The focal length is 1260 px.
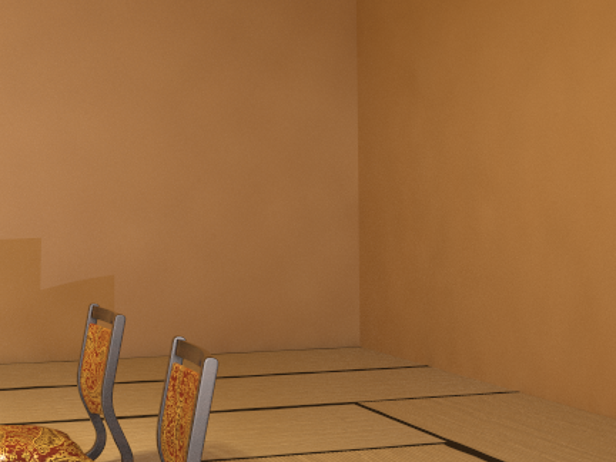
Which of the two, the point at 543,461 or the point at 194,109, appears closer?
the point at 543,461

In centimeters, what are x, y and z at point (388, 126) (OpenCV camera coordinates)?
(46, -60, 720)

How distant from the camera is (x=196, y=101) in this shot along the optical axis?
7296 millimetres

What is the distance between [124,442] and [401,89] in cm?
364

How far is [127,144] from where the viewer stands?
282 inches

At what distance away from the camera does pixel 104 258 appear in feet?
23.4

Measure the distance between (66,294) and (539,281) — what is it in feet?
9.11

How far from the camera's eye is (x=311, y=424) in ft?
16.5

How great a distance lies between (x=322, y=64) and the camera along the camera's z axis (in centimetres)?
756

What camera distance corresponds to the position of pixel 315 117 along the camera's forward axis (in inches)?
297

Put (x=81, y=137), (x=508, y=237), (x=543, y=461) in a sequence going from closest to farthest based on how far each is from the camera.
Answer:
(x=543, y=461), (x=508, y=237), (x=81, y=137)

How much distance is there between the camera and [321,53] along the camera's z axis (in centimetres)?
755

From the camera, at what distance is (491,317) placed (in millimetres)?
6084

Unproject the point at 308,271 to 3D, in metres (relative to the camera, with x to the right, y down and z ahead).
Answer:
(0.00, 0.24, 7.55)

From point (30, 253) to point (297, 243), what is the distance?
1570mm

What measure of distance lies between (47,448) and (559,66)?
2832 mm

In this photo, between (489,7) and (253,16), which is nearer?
(489,7)

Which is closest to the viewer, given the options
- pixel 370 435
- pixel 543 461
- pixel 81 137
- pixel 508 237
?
pixel 543 461

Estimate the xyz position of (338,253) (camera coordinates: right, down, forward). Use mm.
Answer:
(183, 132, 7614)

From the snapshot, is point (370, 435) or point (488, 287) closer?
point (370, 435)

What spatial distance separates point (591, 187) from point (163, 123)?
2.86m

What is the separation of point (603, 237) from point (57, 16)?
135 inches

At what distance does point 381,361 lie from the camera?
6.96 meters
